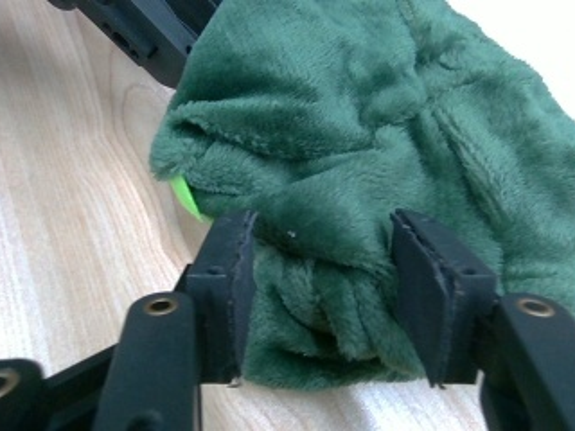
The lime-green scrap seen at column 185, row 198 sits 4.0 inches from the camera.
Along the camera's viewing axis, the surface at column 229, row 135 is 3.9 inches out.
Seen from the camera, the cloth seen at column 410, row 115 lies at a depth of 4.9 inches.
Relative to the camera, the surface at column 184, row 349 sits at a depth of 2.3 inches.
